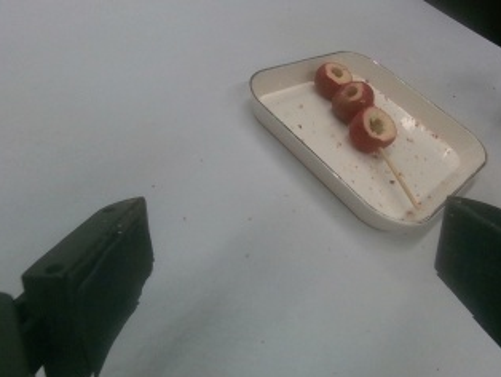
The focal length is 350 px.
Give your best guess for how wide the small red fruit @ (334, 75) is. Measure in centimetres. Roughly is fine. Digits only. 3
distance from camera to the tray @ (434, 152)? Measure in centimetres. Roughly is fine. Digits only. 27
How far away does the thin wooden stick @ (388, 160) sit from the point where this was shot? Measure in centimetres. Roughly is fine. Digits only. 24
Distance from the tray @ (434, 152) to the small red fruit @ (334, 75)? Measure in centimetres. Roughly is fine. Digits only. 10
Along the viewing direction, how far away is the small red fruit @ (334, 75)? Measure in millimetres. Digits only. 269
